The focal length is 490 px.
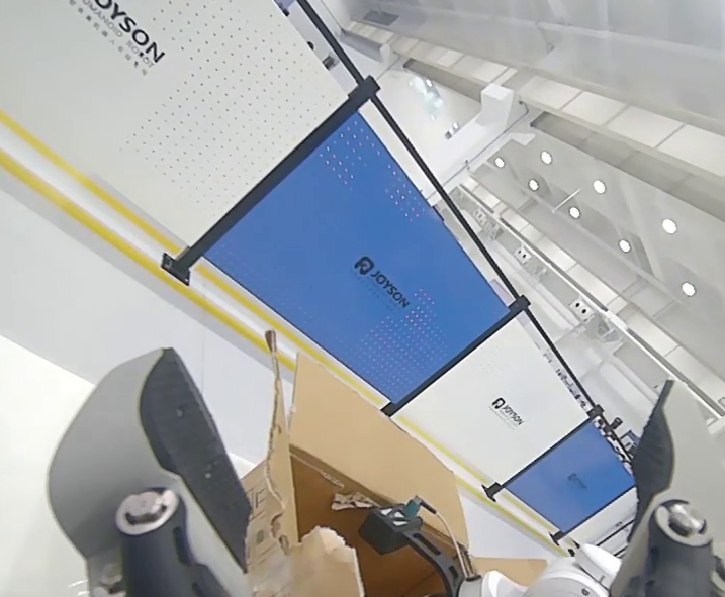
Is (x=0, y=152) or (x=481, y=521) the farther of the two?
(x=481, y=521)

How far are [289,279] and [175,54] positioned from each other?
985 mm

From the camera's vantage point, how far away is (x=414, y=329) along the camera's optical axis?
8.834ft

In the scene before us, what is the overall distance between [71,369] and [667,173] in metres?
8.990

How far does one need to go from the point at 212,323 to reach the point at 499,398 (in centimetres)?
187.9

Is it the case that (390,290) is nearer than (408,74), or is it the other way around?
(390,290)

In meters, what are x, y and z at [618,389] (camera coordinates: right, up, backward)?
(4.398, -1.533, -7.746)

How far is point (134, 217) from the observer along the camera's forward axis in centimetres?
223.7

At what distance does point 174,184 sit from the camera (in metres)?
2.143

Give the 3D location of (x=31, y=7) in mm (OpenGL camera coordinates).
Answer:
(-1104, 967, -1800)

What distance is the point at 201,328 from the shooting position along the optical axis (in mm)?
2101

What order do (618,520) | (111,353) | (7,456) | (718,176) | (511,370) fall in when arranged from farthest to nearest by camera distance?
1. (718,176)
2. (618,520)
3. (511,370)
4. (111,353)
5. (7,456)

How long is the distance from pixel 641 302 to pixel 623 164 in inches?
98.27

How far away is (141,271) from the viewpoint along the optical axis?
2.038m

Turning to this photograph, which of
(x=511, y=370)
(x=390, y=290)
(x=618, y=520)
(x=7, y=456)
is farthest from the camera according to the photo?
(x=618, y=520)

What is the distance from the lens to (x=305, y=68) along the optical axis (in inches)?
79.14

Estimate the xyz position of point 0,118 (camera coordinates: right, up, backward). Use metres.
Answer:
(-1.325, 0.655, -1.963)

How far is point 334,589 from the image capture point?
202mm

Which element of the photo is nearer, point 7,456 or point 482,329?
point 7,456

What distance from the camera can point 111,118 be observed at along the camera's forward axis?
200.1 cm

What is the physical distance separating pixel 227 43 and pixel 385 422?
1.806m

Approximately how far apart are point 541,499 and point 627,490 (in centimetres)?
92.3

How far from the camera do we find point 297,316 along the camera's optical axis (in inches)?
99.42
